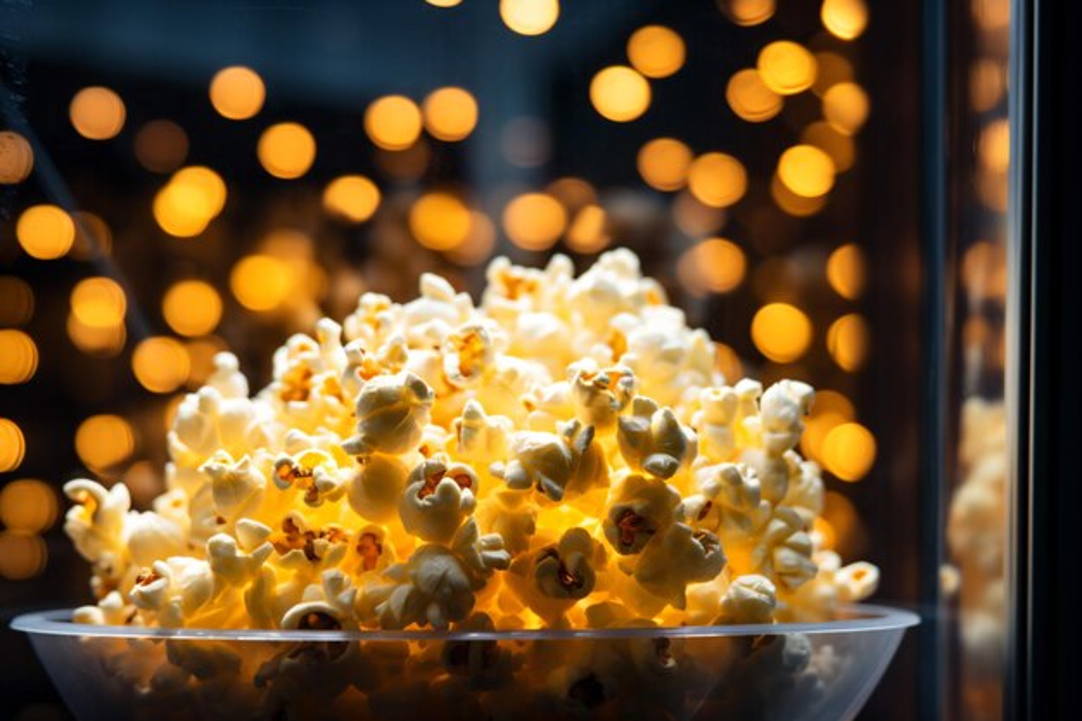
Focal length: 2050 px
Along the camera's viewing axis, the bowl rim located at (847, 625) is 22.8 inches out.
By my estimate, point (135, 462) is 27.4 inches from the camera.
The segment joining point (135, 462) and the bowl rim located at (847, 625) has a length of 10.1 inches.
The camera sees point (901, 476) at a depth of 29.2 inches.
The segment joining point (370, 223) and point (937, 82) has a length of 8.0 inches.
Point (937, 82) has a depth from the camera of 28.0 inches.
In camera coordinates, point (370, 223) has a depth of 28.0 inches.
